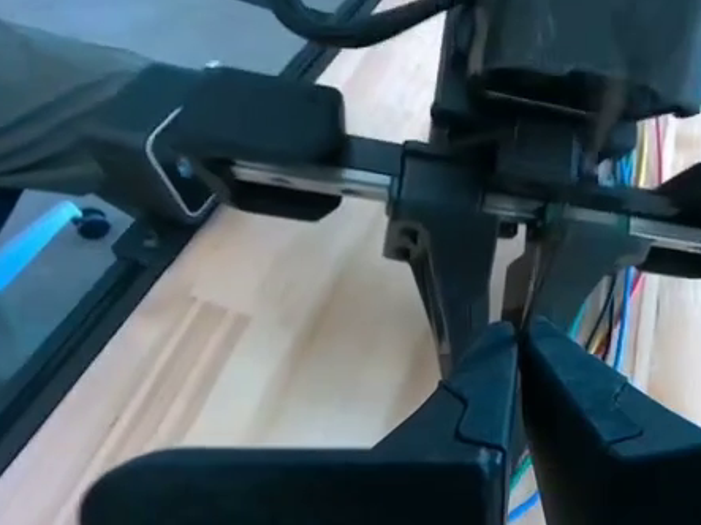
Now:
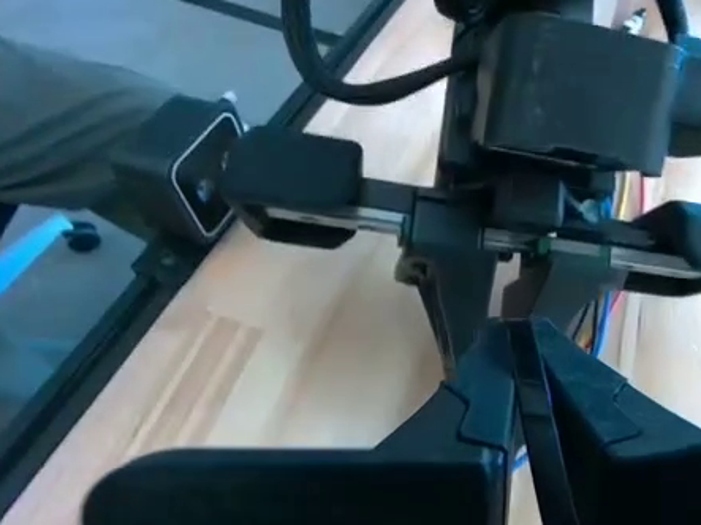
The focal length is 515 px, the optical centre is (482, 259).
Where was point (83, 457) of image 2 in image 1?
[53, 454]
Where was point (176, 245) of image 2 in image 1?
[160, 226]
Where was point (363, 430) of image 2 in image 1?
[356, 426]
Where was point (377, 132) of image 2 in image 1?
[375, 102]
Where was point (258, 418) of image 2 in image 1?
[243, 412]
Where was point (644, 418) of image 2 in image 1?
on the gripper
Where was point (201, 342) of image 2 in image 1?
[184, 330]
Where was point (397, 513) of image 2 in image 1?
on the gripper
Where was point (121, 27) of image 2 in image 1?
[128, 12]
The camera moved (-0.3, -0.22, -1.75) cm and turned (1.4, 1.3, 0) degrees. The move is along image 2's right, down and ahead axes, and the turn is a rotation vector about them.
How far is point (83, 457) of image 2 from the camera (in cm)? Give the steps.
Same point in image 1: (53, 454)
Lens distortion: small
With the camera's turn undone = (53, 454) rotated by (-1.4, -1.3, 0) degrees = (28, 473)
Parallax in x = 28 - 83 = -55 px
Pixels from centre = 28 - 482 = -454 px
Depth = (focal length · move right - pixels from centre · move ahead) / parallax = (515 · (-0.3) - (-454) · (-1.75)) / (-55) = (-154.5 - 794.5) / (-55) = -949 / (-55) = 17.3 cm
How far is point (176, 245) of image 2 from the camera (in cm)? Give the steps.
Same point in image 1: (160, 226)
Lens distortion: small
With the camera's turn undone = (160, 226) rotated by (-1.4, -1.3, 0) degrees = (144, 238)
Parallax in x = 144 - 176 = -32 px
Pixels from centre = 144 - 482 = -338 px
Depth = (focal length · move right - pixels from centre · move ahead) / parallax = (515 · (-0.3) - (-338) · (-1.75)) / (-32) = (-154.5 - 591.5) / (-32) = -746 / (-32) = 23.3 cm
